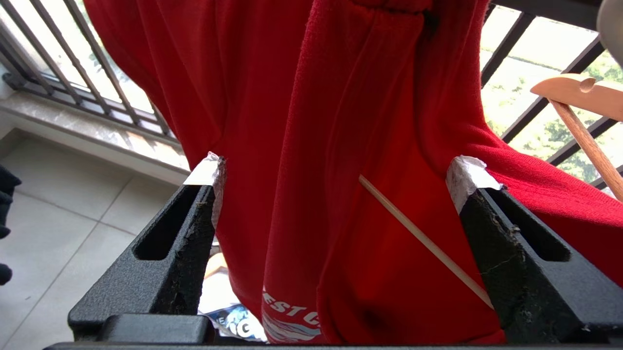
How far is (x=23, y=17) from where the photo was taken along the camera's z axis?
3.320 feet

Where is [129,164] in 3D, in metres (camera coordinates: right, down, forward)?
(-0.789, -0.048, 1.340)

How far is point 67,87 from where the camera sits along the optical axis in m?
1.205

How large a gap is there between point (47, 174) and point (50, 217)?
22.8 cm

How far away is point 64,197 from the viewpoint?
1379 millimetres

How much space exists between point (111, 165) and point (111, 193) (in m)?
0.149

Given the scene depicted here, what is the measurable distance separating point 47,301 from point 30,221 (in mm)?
372

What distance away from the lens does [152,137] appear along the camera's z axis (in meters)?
1.239

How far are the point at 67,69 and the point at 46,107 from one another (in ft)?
0.834

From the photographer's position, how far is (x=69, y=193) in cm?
138.9

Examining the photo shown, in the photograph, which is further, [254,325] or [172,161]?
[172,161]

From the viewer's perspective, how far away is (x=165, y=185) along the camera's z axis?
1432 millimetres

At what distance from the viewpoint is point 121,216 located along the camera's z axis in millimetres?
1354

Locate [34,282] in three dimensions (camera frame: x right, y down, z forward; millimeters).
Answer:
(-1078, 416, 1199)

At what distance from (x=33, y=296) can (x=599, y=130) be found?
71.25 inches

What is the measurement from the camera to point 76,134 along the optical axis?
1259 millimetres

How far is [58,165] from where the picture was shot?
1454 millimetres

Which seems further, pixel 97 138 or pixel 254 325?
pixel 97 138

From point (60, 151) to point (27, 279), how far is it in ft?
1.972

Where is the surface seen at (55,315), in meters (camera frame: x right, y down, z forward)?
(-0.955, 0.522, 1.150)
